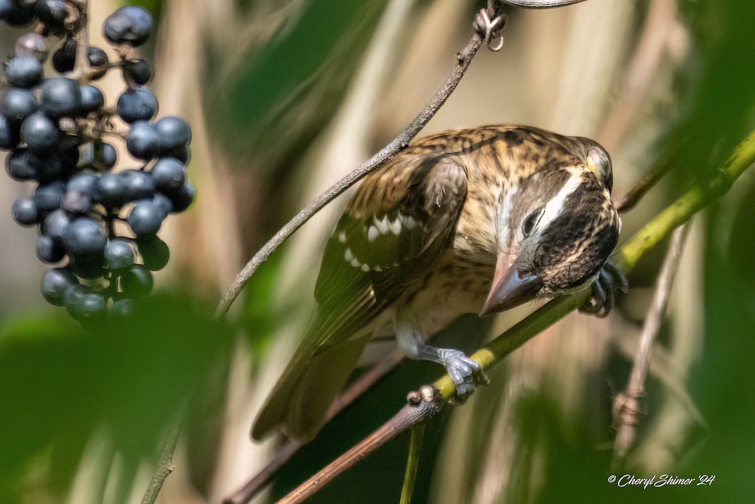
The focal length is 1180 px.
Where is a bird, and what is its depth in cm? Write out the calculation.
Pixel: (451, 256)
Opposite edges: (252, 431), (606, 152)
Size in the image = sqrt((606 - 252)**2 + (431 - 152)**2) = 451 px
Actual size ~ 14.5 cm
Depth = focal length * actual size / size in the image = 1180 * 14.5 / 451 = 37.9 cm
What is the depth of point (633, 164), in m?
0.402
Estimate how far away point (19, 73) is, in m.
0.254
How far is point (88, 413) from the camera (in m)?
0.187
